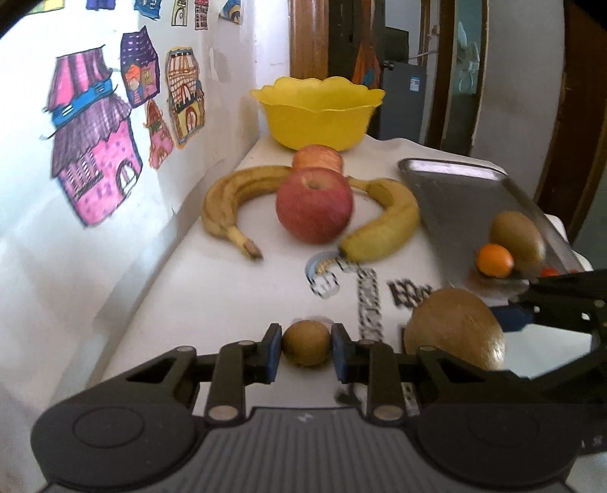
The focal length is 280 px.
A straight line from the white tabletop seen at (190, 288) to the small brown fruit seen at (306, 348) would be 11.6 centimeters long.
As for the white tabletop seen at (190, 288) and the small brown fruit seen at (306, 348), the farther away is the white tabletop.
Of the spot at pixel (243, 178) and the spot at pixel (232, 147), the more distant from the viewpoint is the spot at pixel (232, 147).
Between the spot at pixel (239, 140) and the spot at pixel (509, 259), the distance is 40.6 centimeters.
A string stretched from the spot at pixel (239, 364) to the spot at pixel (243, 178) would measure 24.5 centimeters.
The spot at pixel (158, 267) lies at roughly 22.0 centimeters from the camera.
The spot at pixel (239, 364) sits 8.6 centimeters from the camera.
